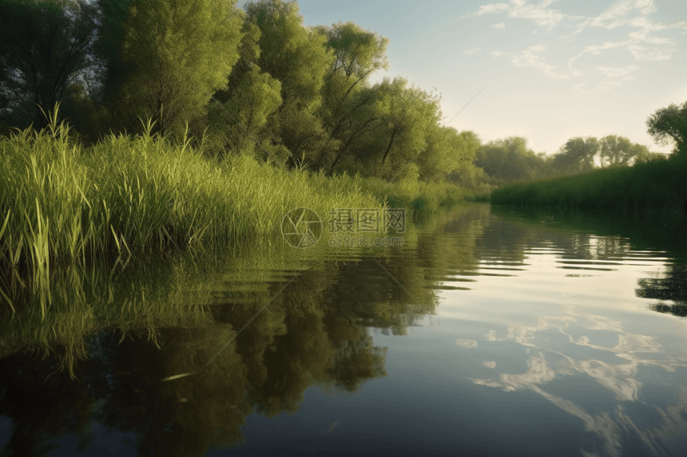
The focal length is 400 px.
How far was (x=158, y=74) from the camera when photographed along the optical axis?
59.3 feet

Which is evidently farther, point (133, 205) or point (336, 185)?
point (336, 185)

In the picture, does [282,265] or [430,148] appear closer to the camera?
[282,265]

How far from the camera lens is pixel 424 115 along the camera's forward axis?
29.9 meters

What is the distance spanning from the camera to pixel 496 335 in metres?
3.02

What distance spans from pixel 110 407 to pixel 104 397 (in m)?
0.12

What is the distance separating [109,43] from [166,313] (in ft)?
83.6

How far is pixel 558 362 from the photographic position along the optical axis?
2514 millimetres

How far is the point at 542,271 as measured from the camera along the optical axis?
5824 millimetres

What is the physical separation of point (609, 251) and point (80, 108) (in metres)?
29.9

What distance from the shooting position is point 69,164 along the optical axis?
5797 millimetres

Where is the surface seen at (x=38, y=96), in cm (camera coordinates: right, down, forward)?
(-2082, -901, 2758)

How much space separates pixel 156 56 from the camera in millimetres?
17547

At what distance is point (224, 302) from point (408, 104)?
91.3 feet

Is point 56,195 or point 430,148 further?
point 430,148

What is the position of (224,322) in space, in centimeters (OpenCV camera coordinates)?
(-94, 74, 319)

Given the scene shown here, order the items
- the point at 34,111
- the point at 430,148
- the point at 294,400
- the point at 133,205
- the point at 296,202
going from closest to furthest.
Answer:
the point at 294,400 → the point at 133,205 → the point at 296,202 → the point at 34,111 → the point at 430,148

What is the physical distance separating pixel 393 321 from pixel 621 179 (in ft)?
93.6

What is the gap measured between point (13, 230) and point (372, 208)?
9563mm

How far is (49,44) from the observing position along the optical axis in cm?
2725

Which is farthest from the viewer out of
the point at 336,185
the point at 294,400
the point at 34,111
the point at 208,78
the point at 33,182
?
the point at 34,111

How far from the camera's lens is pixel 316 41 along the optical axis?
2536 cm

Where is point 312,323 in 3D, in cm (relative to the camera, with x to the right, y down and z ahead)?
(-25, 76, 324)
